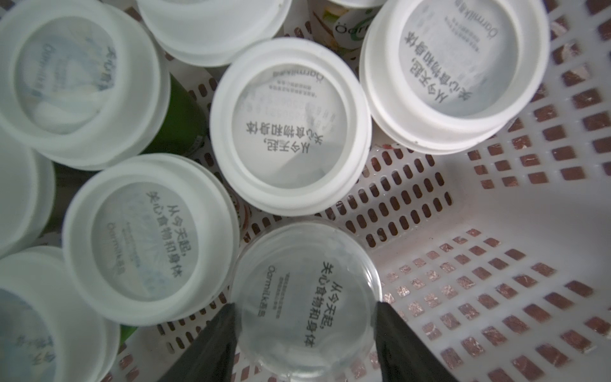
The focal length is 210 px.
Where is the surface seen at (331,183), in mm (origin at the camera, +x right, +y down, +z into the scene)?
(11, -3, 90)

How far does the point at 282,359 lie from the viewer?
9.5 centimetres

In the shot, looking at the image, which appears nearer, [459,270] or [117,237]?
[117,237]

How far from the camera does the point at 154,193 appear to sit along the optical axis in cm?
9.6

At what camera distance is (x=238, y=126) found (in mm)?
92

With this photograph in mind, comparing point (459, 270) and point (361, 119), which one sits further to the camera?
point (459, 270)

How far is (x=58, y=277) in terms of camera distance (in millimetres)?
95

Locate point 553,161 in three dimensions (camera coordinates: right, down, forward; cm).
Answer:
(13.0, -1.4, 11.2)

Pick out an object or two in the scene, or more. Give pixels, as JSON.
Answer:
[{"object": "clear-lidded yogurt cup", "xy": [305, 298]}]

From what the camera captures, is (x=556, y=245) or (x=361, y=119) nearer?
(x=361, y=119)

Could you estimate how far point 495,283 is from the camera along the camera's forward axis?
112 millimetres

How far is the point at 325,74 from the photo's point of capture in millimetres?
87

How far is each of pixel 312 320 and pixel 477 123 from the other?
4.13 inches

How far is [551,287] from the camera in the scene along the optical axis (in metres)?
0.097

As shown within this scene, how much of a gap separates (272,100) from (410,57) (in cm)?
6.3

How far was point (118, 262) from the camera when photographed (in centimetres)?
9.8

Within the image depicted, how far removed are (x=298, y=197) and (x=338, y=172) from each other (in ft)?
0.064

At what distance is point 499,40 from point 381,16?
0.166ft
